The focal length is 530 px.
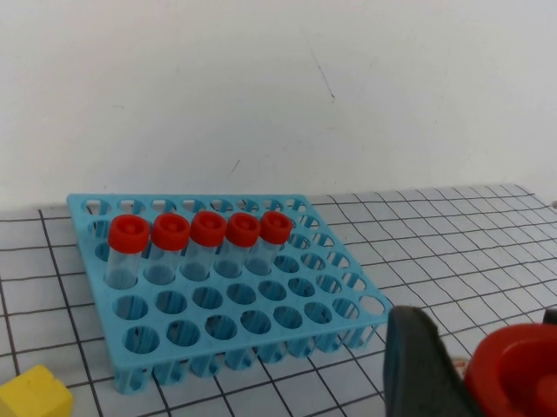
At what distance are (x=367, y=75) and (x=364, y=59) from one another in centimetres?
2.4

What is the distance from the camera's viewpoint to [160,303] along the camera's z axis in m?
0.451

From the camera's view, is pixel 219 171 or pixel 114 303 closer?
pixel 114 303

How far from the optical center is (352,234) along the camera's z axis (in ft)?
2.295

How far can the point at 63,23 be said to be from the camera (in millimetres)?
461

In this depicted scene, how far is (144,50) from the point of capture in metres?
0.509

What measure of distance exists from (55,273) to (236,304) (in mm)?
183

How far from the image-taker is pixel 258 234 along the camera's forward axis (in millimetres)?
461

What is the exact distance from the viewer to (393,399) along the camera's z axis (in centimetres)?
7.7

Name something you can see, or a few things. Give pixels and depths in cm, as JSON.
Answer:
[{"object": "yellow block", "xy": [36, 394], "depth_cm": 35.8}, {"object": "rack", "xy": [97, 261], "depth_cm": 45.7}]

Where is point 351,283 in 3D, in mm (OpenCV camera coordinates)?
(74, 74, 553)

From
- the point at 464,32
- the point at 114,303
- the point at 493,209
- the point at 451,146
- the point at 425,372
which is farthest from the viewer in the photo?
the point at 493,209

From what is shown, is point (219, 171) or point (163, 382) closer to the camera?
point (163, 382)

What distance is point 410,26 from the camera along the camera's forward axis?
64.4cm

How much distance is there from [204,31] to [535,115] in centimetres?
62.8

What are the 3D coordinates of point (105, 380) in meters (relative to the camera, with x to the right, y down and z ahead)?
(-0.139, 0.134, 0.427)

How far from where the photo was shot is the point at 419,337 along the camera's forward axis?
97 millimetres

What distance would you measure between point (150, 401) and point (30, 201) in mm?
261
